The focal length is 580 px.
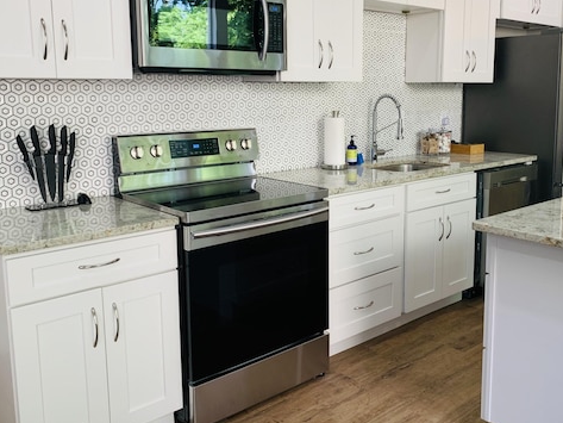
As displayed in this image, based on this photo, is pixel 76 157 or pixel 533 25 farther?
pixel 533 25

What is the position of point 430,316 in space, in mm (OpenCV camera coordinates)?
(911, 640, 3509)

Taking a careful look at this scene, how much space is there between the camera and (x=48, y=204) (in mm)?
2384

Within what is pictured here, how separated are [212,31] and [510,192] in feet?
7.59

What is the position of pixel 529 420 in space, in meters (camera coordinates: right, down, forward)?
(0.88, 0.74, 2.04)

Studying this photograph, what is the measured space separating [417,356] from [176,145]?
1612mm

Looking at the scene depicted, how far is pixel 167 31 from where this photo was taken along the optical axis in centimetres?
236

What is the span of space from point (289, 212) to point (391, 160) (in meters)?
1.51

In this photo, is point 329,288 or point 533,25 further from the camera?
point 533,25

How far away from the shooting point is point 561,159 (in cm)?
382

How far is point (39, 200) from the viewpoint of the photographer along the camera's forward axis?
2466mm

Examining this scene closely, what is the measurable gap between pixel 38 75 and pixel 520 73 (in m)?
3.17

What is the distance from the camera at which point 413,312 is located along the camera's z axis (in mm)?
3441

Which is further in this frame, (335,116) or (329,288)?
(335,116)

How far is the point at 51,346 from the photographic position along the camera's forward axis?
2005mm

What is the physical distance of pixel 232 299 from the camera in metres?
2.35

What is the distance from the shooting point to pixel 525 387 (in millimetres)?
2025

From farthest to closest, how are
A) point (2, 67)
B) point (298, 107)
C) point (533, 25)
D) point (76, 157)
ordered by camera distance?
point (533, 25) > point (298, 107) > point (76, 157) > point (2, 67)

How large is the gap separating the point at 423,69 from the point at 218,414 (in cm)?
248

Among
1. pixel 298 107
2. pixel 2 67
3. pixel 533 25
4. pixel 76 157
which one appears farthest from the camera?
pixel 533 25

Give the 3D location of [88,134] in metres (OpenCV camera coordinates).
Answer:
(-0.84, -0.34, 2.56)

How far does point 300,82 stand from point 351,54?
342 mm

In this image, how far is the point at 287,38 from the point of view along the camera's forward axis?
9.11ft
